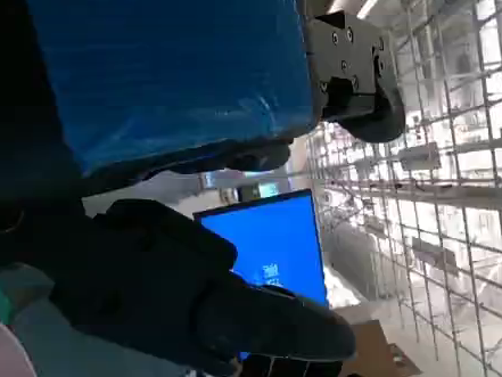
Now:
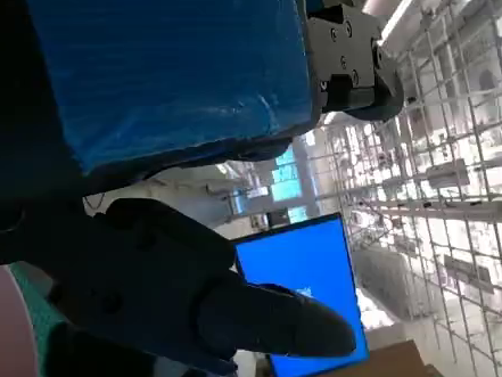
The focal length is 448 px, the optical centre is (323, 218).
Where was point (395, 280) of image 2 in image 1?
[363, 260]
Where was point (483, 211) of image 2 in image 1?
[452, 195]
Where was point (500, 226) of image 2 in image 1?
[468, 210]
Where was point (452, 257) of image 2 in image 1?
[420, 240]
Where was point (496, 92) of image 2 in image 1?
[473, 77]
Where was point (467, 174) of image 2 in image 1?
[439, 158]
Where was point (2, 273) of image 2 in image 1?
out of view
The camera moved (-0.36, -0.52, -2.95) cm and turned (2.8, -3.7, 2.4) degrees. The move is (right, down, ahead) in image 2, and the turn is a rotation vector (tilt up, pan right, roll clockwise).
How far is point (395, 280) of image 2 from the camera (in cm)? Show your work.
In image 1: (363, 260)
Lens distortion: small
Corrected for the turn = (363, 260) rotated by (-2.8, 3.7, -2.4) degrees = (395, 280)
Shift in x = 395 − 395 = 0 px, too small to triangulate
Estimated depth ≈ 587.6 cm
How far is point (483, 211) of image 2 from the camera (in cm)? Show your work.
In image 1: (452, 195)
Lens distortion: small
Corrected for the turn = (452, 195) rotated by (-2.8, 3.7, -2.4) degrees = (483, 211)
Shift in x = 483 − 483 = 0 px, too small to triangulate
Estimated depth ≈ 416.1 cm
